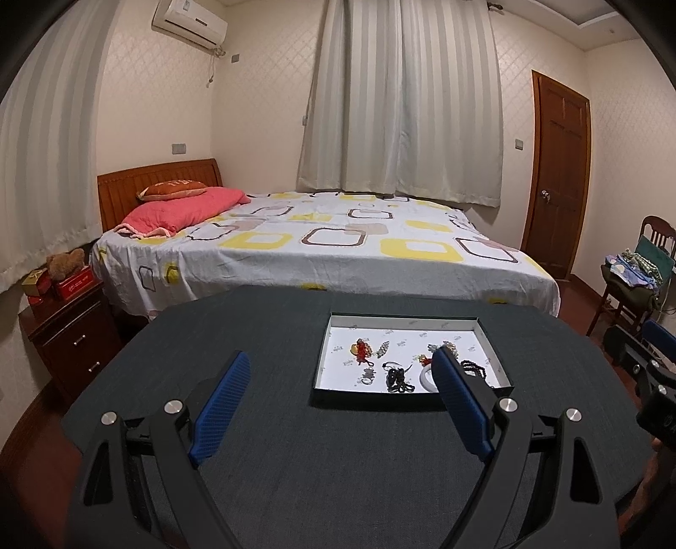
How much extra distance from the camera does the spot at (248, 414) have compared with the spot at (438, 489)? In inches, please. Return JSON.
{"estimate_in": 4.3}

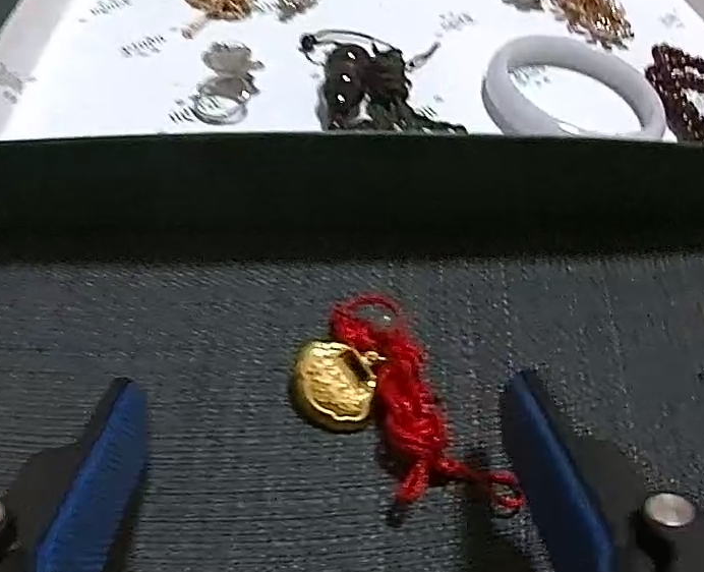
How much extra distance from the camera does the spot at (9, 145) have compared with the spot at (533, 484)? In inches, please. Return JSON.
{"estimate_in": 1.2}

